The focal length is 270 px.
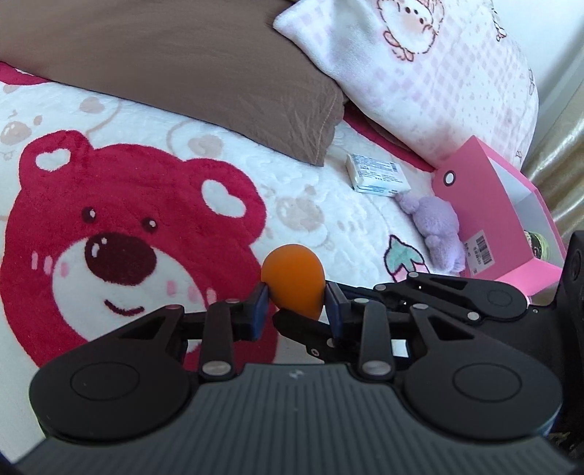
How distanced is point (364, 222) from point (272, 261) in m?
0.158

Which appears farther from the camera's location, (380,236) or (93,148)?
(380,236)

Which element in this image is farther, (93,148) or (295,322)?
(93,148)

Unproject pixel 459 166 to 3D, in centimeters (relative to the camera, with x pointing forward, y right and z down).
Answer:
(34.3, 24.3, -8.8)

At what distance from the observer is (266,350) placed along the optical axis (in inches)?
6.88

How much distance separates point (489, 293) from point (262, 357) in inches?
6.13

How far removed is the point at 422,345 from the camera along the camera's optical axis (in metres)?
0.072

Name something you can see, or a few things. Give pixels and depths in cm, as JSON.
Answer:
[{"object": "bear blanket", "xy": [120, 234], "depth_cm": 16.8}, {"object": "pink-checked pillow", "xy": [438, 72], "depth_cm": 29.5}, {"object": "orange ball", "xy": [294, 278], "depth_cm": 14.7}, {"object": "pink box", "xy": [500, 216], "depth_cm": 26.5}, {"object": "brown pillow", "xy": [189, 72], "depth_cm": 22.2}, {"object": "purple plush", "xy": [438, 228], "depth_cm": 29.0}]

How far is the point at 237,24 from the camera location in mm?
215

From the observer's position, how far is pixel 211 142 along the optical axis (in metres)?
0.248

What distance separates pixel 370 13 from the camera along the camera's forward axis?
0.221 meters

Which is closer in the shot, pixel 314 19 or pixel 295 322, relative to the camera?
pixel 295 322

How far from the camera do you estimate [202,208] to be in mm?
212

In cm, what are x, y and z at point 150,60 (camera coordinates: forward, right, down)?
(20.7, -14.3, -16.4)

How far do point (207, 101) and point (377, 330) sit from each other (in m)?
0.251

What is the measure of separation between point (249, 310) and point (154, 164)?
169 millimetres

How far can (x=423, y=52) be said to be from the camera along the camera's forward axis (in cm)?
25.7

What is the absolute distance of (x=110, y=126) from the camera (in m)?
0.206
